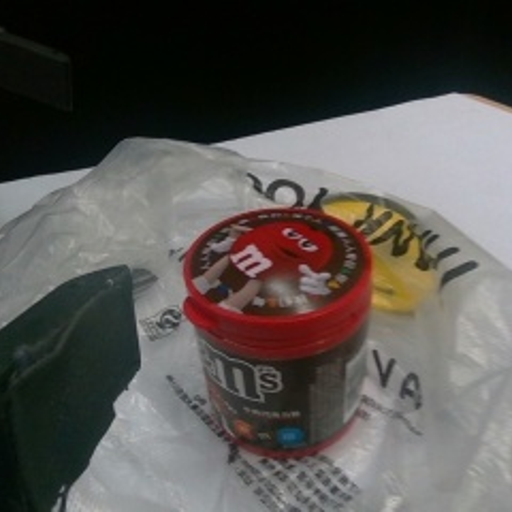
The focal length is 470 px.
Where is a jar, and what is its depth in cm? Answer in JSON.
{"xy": [276, 321], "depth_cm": 13.4}
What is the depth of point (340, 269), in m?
0.150
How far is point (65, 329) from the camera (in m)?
0.061
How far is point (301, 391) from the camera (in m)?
0.152
